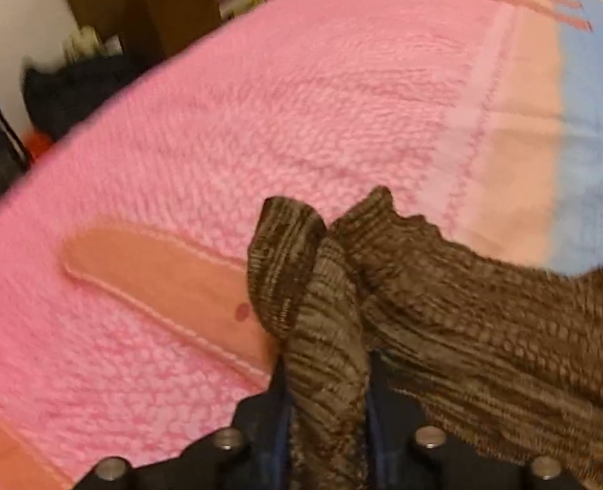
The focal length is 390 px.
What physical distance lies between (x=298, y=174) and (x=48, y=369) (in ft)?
0.468

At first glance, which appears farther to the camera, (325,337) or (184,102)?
(184,102)

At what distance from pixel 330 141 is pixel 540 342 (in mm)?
132

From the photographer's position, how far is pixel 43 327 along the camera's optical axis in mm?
146

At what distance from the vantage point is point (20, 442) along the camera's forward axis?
0.370ft

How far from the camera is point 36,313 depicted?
15.1 cm

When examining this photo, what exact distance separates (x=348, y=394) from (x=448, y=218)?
0.089m

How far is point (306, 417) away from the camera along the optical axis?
3.53 inches

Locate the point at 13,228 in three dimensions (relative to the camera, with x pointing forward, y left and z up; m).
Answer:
(0.198, 0.187, 0.014)

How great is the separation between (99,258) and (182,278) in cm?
5.1

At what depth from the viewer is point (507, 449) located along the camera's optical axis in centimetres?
9.0

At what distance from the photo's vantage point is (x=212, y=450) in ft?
0.229

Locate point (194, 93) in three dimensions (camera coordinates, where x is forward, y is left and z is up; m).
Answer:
(0.241, 0.074, 0.103)

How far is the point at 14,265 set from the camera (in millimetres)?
175

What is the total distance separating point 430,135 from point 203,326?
138 mm

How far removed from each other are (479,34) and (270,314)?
0.929 feet

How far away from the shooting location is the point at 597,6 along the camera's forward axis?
0.351 m

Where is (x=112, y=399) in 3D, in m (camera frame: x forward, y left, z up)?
(0.122, 0.071, -0.056)

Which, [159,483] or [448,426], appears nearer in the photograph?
[159,483]

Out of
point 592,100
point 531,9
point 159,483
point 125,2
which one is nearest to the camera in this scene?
point 159,483

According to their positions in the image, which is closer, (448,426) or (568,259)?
(448,426)

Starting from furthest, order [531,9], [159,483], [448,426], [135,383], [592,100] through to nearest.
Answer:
[531,9] > [592,100] > [135,383] > [448,426] > [159,483]

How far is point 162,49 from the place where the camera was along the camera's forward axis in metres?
1.245
